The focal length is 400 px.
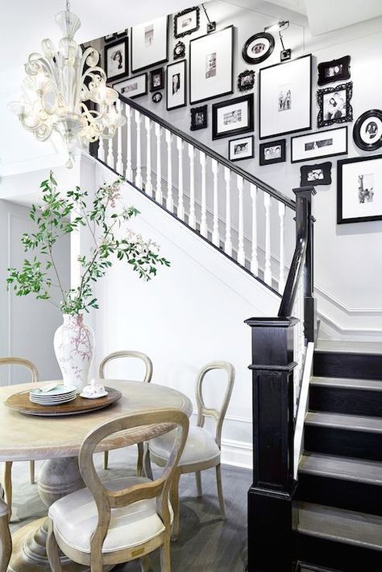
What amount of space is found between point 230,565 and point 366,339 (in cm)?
230

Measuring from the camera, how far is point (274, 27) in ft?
13.7

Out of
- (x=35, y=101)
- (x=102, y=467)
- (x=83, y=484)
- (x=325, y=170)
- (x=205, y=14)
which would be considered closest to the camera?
(x=83, y=484)

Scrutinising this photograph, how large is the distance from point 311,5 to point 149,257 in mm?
2671

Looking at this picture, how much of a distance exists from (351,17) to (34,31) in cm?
274

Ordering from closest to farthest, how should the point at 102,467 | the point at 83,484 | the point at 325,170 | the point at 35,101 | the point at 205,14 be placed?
1. the point at 83,484
2. the point at 35,101
3. the point at 102,467
4. the point at 325,170
5. the point at 205,14

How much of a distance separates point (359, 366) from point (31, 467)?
2.43 m

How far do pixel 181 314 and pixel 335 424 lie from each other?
1617mm

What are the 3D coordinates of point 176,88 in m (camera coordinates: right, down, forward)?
(-0.17, -2.37, 4.80)

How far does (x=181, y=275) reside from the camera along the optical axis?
3566 millimetres

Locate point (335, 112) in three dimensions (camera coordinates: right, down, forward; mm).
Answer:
(1388, -1670, 3846)

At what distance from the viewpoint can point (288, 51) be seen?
4102 millimetres

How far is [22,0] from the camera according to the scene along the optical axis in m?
2.96

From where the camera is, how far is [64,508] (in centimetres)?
160

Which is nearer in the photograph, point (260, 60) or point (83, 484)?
point (83, 484)

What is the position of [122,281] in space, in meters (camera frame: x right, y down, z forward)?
(-0.66, -0.05, 3.86)

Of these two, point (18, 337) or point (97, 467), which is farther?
point (18, 337)

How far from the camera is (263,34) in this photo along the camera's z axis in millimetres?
4227

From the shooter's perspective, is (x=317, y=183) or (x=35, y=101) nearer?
(x=35, y=101)

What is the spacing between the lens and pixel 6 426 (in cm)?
172

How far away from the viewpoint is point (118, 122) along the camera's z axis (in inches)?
115

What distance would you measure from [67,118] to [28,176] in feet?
6.14

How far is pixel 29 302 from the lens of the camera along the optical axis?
190 inches
